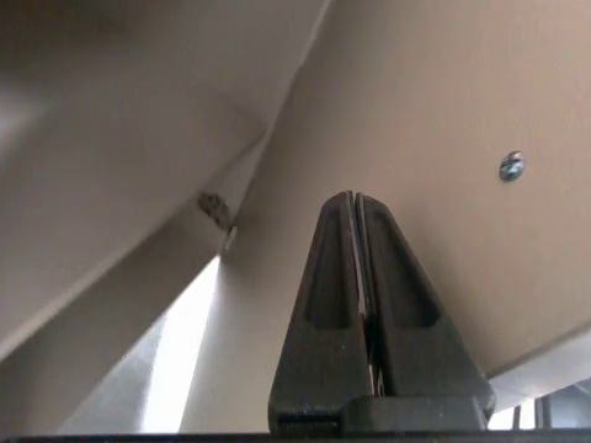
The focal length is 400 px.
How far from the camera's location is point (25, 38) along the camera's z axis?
393 mm

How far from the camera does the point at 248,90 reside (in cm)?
49.0

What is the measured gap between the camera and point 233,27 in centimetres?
45.2

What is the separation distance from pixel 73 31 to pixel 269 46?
0.201 meters

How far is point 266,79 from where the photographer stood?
1.560 feet

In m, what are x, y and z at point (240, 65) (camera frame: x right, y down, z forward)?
(-0.063, -0.181, 0.475)

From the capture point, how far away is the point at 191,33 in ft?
1.537

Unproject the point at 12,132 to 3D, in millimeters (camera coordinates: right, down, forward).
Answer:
(-217, -69, 324)

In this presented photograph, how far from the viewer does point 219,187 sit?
0.609 metres

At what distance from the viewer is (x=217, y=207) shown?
63.6cm

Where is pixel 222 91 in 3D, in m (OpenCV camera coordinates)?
(-0.088, -0.158, 0.498)

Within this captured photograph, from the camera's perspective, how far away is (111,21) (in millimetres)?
473

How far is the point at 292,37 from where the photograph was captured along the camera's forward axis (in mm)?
437

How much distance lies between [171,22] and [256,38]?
10.1 cm
